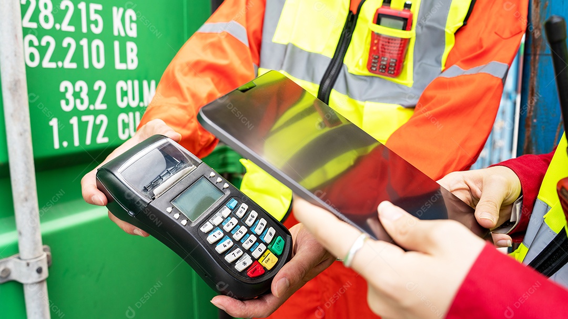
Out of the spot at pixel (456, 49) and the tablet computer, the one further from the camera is the spot at pixel (456, 49).
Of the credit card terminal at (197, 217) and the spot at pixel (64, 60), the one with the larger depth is the spot at pixel (64, 60).
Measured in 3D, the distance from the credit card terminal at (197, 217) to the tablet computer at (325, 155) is 12.1 cm.
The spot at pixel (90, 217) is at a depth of 65.2 cm.
